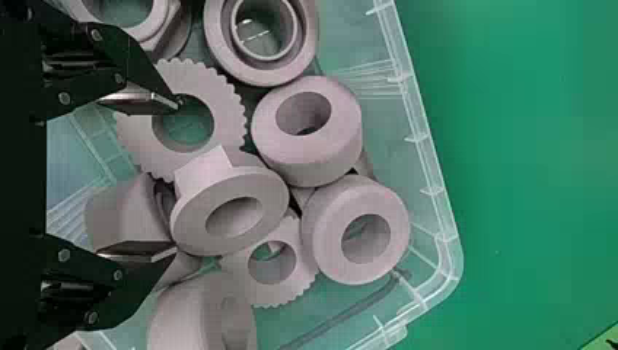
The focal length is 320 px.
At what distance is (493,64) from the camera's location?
406 millimetres

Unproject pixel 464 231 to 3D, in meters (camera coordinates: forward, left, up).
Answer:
(0.461, -0.226, -0.078)

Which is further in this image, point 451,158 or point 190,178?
point 451,158

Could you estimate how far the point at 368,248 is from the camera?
1.012ft

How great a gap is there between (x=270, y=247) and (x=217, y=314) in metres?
0.132

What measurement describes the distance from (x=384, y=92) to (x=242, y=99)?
0.140 metres

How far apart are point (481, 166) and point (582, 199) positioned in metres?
0.226

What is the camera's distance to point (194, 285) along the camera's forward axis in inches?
9.79

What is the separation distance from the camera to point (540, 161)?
18.46 inches

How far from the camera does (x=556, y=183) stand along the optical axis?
1.603ft

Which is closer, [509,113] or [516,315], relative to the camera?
[509,113]

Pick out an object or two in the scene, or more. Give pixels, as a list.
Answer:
- toothed gray ring [229, 110]

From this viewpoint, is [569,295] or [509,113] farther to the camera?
[569,295]

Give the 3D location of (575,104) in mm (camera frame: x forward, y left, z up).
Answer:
(461, -392, 109)

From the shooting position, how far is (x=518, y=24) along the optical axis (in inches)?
15.82

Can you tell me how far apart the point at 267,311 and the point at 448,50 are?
0.378 m

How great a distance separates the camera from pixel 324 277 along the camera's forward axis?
14.06 inches

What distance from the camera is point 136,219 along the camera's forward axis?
0.737 feet
